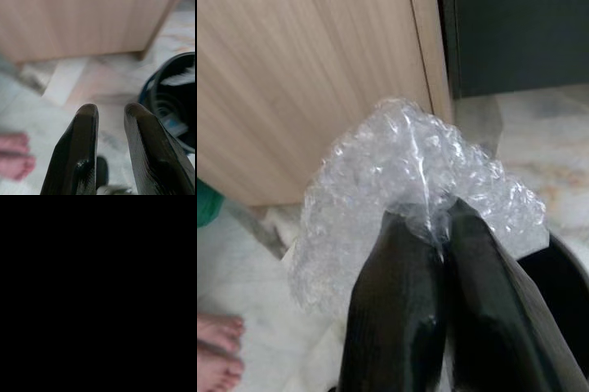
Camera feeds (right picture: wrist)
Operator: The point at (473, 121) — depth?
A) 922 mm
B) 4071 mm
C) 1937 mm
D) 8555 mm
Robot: A
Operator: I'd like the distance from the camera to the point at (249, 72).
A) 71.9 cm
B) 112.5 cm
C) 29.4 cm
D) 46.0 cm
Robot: D
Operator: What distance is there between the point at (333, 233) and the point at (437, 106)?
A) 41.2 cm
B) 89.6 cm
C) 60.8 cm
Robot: A
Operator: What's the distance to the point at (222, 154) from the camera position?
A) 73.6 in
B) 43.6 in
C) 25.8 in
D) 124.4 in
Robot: C
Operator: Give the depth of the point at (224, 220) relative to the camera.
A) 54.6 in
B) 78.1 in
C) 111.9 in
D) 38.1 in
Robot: D
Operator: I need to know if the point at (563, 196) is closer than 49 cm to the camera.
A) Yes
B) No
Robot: B
